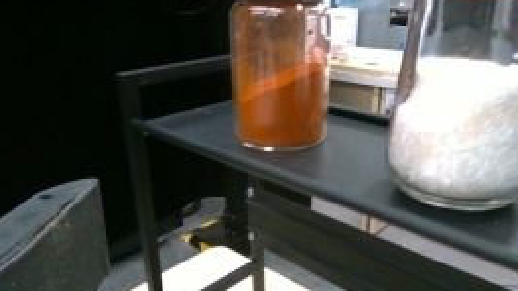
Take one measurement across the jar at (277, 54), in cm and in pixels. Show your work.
Physical size ≈ 5.3 cm
Edges: (231, 54), (325, 54)
Apparent size = 325 - 231 = 94 px
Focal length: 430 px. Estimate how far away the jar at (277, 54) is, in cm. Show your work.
Depth = focal length · physical size / apparent size = 430 · 5.3 / 94 = 24.2 cm
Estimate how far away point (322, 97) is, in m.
0.25
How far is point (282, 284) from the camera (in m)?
0.63
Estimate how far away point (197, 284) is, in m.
0.63
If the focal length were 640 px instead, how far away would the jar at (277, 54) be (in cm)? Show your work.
Depth = focal length · physical size / apparent size = 640 · 5.3 / 94 = 36.1 cm
